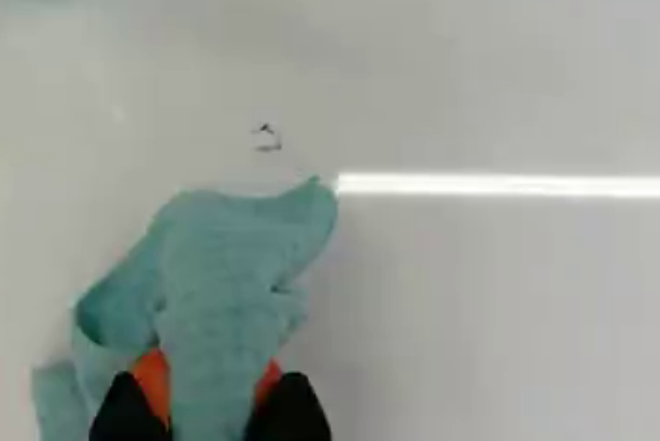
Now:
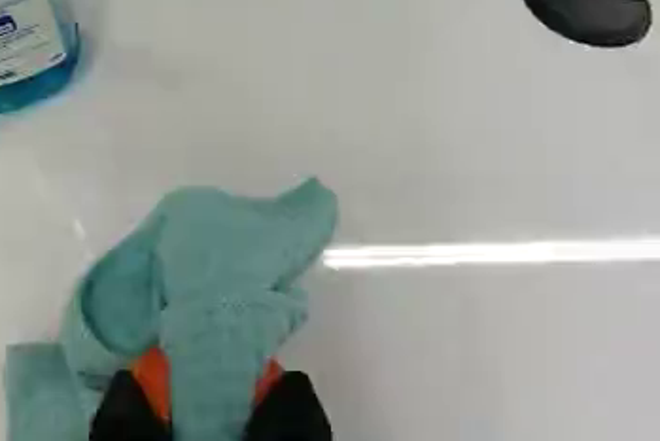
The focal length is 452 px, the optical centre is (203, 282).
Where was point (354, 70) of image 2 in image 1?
out of view
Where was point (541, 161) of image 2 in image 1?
[579, 52]
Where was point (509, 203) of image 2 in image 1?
[543, 90]
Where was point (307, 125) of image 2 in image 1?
[364, 5]
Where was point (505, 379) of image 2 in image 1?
[516, 242]
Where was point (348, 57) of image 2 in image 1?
out of view
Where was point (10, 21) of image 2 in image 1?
out of view
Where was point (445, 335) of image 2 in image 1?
[469, 203]
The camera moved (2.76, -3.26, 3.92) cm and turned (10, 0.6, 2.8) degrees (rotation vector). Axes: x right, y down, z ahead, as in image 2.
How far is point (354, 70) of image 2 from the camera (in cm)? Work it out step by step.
In image 1: out of view, so can't triangulate
Depth by eye ≈ 27.6 cm
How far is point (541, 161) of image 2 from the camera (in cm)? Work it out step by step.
In image 1: (579, 52)
Lens distortion: too large to triangulate
Depth by eye ≈ 25.5 cm
